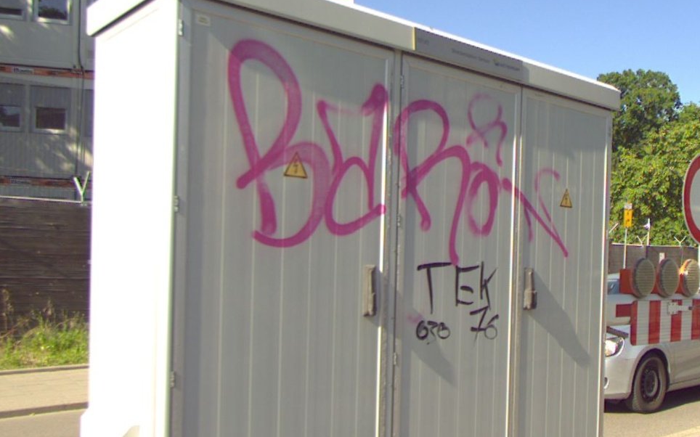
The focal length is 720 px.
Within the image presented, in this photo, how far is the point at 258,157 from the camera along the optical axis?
2212 mm

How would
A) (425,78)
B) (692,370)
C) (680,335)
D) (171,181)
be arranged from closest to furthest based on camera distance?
(171,181), (425,78), (680,335), (692,370)

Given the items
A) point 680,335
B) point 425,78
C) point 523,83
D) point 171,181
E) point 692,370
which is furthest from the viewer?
point 692,370

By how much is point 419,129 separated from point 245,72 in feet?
2.29

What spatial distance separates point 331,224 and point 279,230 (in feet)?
0.64

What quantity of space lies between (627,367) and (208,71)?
6209 mm

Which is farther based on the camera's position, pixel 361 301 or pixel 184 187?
pixel 361 301

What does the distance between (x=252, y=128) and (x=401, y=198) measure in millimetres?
624

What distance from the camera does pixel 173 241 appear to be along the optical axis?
2.03m

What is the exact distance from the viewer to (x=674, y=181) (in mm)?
32719

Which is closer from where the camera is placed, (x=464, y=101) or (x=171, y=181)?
(x=171, y=181)

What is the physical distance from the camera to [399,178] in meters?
2.53

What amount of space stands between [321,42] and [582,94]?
1352mm

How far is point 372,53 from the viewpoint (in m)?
2.44

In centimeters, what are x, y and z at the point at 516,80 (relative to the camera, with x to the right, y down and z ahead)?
(67, -53, 289)

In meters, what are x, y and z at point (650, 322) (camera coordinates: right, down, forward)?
(1.74, 0.58, 4.06)

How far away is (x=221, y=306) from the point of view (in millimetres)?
2069

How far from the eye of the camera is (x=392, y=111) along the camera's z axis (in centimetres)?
248

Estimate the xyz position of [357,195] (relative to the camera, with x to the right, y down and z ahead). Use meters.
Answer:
(0.03, -0.07, 2.40)

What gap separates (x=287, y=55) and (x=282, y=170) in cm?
33

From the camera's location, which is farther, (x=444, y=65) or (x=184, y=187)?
(x=444, y=65)

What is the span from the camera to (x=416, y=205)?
8.42 feet

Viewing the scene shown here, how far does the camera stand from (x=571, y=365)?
7218 millimetres
